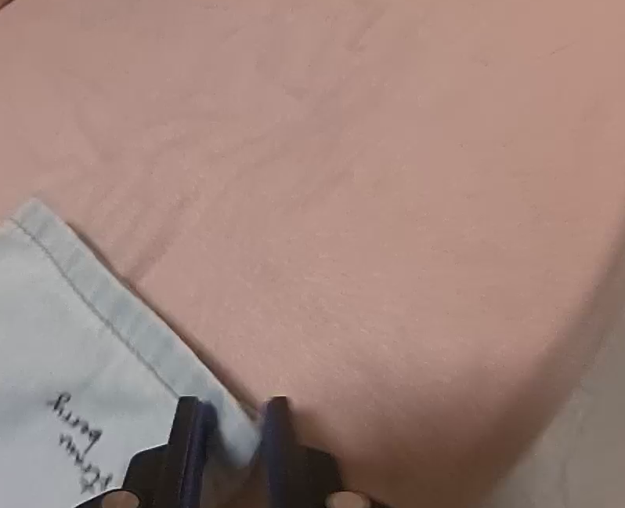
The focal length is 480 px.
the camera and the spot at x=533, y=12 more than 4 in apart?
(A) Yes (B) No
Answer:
A
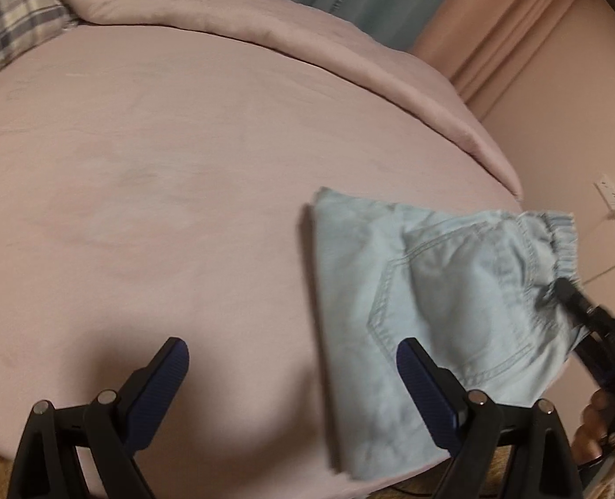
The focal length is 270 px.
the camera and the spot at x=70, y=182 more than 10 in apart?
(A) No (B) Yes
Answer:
A
